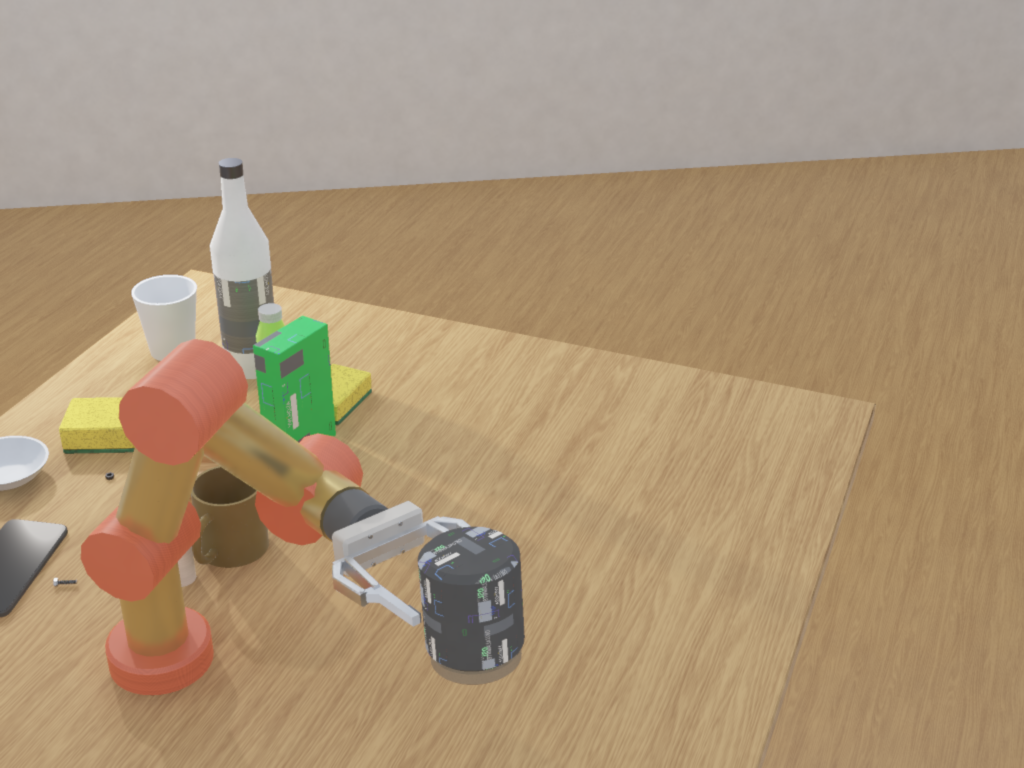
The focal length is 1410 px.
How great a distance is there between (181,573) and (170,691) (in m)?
0.170

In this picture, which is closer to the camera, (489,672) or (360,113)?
(489,672)

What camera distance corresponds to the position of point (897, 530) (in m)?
3.007

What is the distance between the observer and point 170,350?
195.7 centimetres

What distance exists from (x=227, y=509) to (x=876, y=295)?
2747 mm

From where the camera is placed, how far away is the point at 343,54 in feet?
14.130

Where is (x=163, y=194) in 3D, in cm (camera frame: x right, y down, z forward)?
(-109.8, -59.7, 444.9)

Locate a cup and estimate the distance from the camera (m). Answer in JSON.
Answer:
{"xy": [166, 312], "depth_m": 1.916}

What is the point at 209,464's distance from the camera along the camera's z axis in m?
1.749

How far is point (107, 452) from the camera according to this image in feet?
5.820

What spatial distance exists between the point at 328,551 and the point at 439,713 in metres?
0.290

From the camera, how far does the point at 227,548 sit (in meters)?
1.568

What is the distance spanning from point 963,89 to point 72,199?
291.5cm

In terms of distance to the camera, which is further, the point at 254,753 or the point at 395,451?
the point at 395,451

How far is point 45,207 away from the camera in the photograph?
173.30 inches

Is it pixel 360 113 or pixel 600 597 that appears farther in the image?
pixel 360 113

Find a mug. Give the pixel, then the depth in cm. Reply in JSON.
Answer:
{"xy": [227, 524], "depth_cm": 155.1}

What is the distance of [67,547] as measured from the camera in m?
1.612

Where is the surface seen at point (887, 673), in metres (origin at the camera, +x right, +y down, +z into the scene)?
(0.700, 0.540, 2.634)
